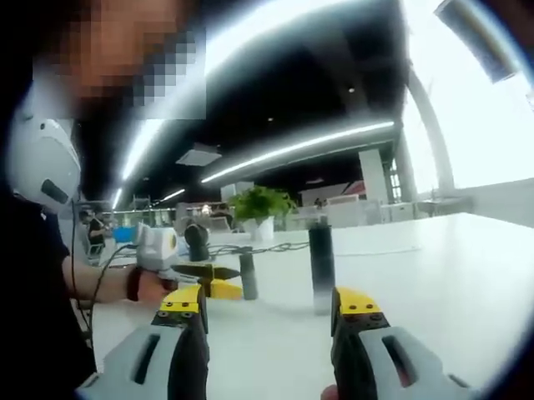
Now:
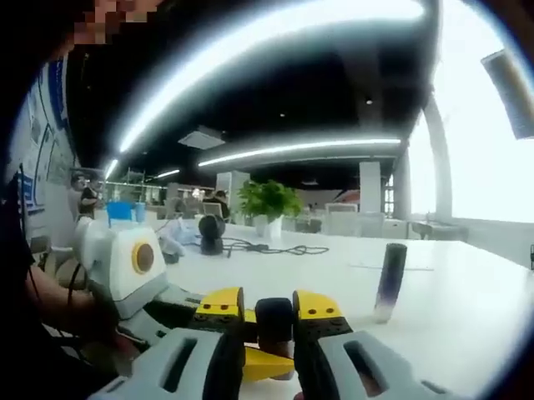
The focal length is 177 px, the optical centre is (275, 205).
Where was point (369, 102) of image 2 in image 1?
[351, 90]
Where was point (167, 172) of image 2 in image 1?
[172, 194]
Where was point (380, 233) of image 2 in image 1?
[379, 219]
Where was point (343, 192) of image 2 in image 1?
[350, 185]
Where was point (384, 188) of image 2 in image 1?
[388, 174]
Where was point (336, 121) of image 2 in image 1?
[325, 115]
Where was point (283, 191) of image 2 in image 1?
[265, 193]
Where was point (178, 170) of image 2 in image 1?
[183, 190]
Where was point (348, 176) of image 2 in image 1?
[352, 168]
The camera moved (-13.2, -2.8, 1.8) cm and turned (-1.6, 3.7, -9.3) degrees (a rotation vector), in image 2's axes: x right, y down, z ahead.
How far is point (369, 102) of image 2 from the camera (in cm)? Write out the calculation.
Same point in image 1: (351, 90)
Lens distortion: too large to triangulate
Depth by eye ≈ 220.8 cm
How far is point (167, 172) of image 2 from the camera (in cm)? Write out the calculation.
Same point in image 1: (172, 194)
Lens distortion: too large to triangulate
Depth by eye ≈ 466.8 cm
